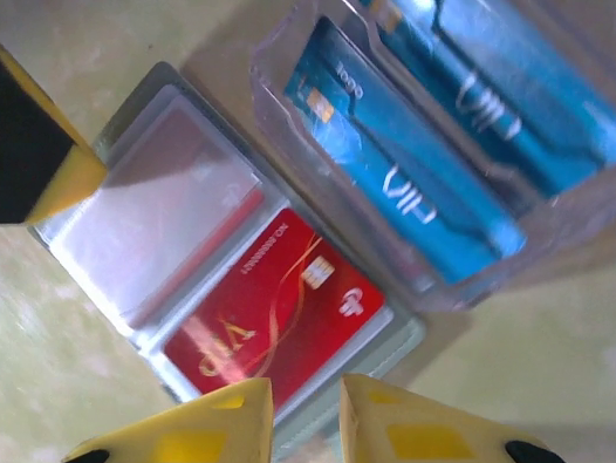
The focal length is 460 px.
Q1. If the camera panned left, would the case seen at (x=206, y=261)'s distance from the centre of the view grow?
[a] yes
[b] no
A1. [b] no

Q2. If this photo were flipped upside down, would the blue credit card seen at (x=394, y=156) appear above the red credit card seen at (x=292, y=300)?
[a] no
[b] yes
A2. [a] no

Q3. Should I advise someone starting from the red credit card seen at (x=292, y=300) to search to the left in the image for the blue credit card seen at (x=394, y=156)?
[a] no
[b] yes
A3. [a] no

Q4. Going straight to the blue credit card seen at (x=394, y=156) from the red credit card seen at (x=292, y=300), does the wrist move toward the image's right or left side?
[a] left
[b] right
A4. [b] right

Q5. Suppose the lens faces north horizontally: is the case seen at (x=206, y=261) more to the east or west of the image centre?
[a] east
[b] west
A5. [b] west

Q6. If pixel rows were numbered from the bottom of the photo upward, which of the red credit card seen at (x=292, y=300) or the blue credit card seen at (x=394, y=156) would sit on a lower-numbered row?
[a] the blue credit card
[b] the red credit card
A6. [b] the red credit card

